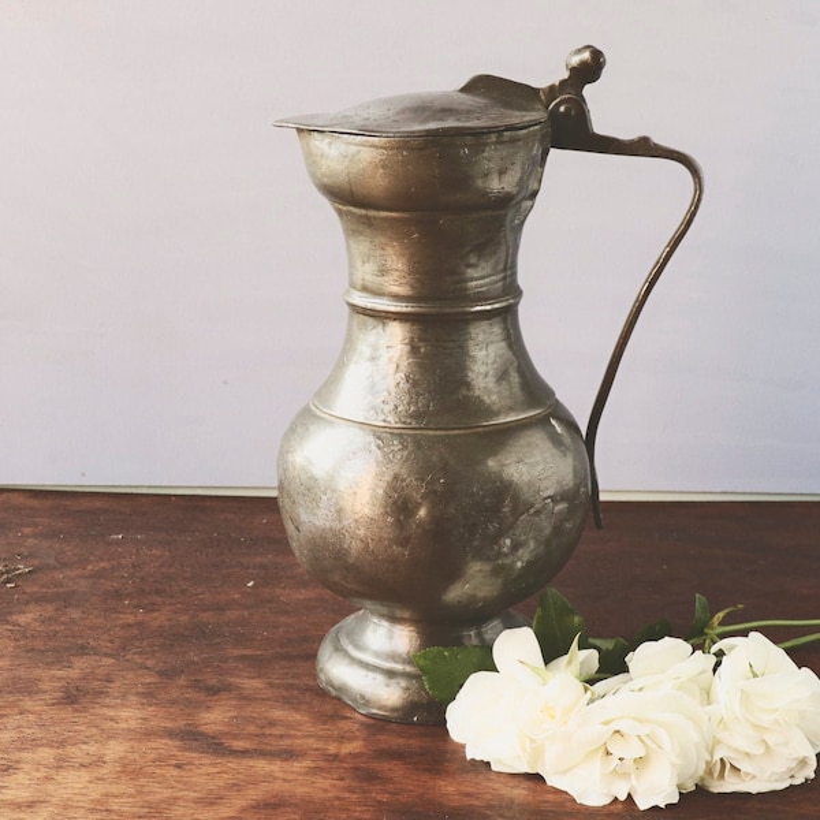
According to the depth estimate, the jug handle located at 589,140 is seventy-eight centimetres from the camera.
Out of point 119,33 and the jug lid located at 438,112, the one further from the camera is point 119,33.
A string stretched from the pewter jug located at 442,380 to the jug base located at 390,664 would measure twelve centimetres.
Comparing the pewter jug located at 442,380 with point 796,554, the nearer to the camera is the pewter jug located at 442,380.
